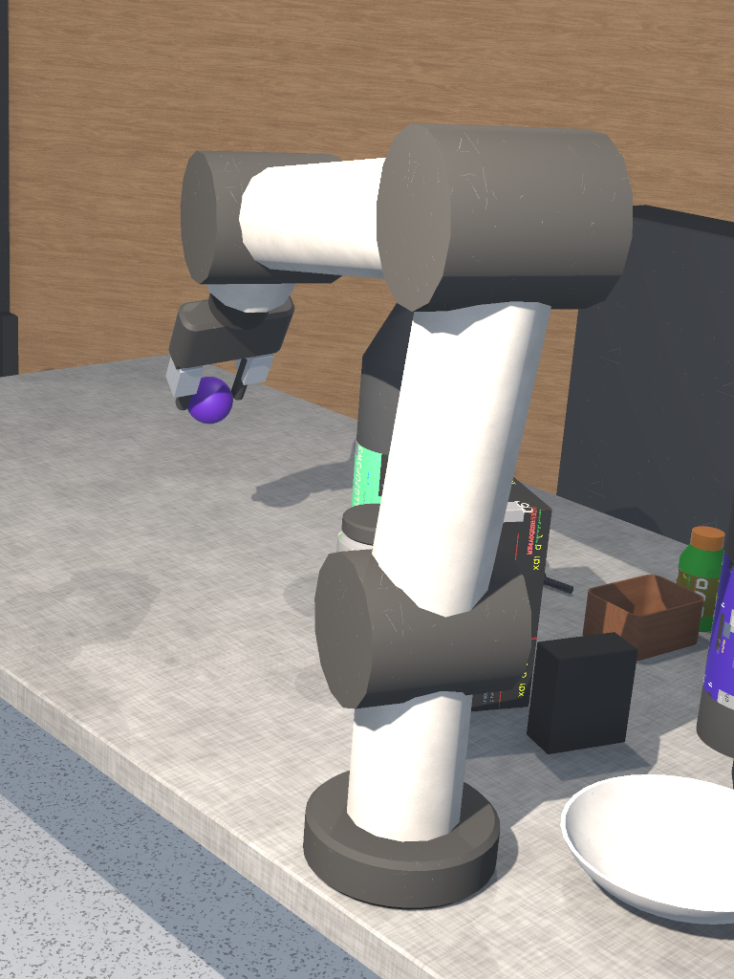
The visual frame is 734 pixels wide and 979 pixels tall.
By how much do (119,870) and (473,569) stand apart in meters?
1.717

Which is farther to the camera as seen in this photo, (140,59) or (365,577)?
(140,59)

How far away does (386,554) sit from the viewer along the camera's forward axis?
0.917 m

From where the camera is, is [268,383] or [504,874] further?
[268,383]

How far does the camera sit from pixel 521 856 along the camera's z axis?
1.033 meters

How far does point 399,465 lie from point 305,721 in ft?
1.212

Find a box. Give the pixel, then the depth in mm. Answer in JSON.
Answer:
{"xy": [581, 692], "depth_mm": 1163}

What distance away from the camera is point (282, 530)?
1590mm

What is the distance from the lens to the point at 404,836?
974 millimetres

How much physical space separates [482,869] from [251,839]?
160 mm

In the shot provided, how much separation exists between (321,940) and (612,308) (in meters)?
1.513

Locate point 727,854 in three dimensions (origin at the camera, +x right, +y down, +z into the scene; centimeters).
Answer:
(24.7, 25.0, 104.3)

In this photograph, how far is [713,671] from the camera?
1191 mm

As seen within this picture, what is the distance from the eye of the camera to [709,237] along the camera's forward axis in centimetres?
301.0

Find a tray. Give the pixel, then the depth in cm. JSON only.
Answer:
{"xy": [645, 600], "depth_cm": 143.3}

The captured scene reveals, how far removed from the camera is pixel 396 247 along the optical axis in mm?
834

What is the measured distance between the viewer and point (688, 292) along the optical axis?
306.9cm

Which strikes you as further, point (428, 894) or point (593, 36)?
point (593, 36)

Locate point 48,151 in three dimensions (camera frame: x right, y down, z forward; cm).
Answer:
(-81.1, -86.0, 387.5)
